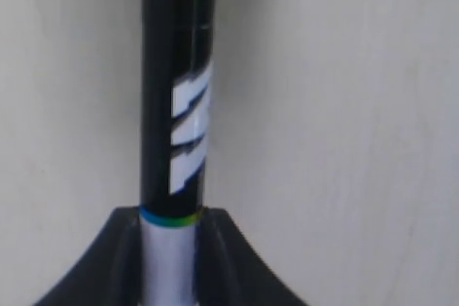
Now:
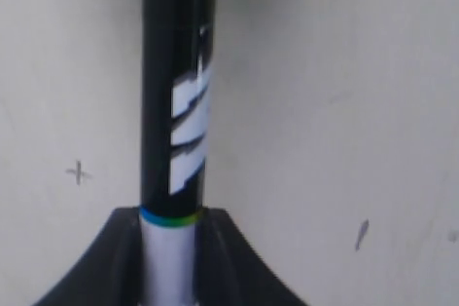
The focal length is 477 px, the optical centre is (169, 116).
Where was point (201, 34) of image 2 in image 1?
moved
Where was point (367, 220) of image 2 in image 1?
out of view
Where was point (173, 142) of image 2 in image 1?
moved
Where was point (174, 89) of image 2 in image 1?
moved
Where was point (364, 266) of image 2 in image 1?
[359, 7]
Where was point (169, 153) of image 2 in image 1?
moved
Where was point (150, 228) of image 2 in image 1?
moved
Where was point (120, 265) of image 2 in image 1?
on the gripper
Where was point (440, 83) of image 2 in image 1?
out of view
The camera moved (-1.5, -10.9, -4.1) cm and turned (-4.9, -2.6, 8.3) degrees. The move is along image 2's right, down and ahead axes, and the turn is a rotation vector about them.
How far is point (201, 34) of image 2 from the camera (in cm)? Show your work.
Same point in image 1: it moved, so can't triangulate
Depth by eye ≈ 8.9 cm
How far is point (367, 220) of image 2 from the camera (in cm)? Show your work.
Same point in image 1: out of view, so can't triangulate
Depth by eye ≈ 17.2 cm
